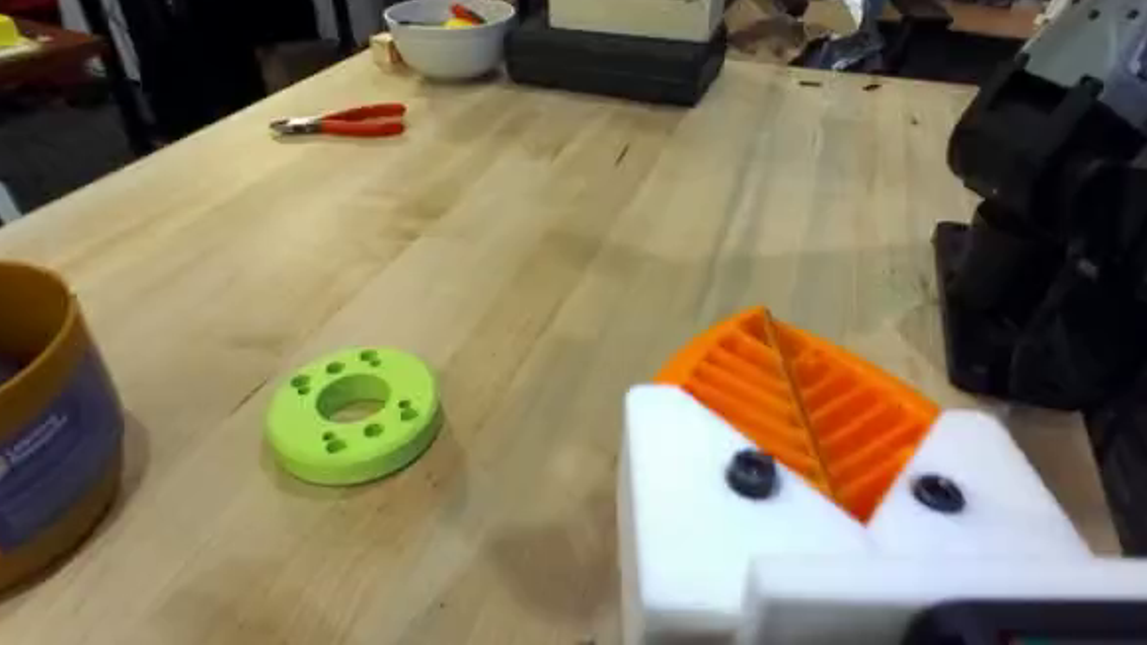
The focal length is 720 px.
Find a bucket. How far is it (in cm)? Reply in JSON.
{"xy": [24, 436], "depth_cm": 28.2}
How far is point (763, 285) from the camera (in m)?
0.51
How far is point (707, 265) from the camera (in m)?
0.53
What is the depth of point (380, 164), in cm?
66.8
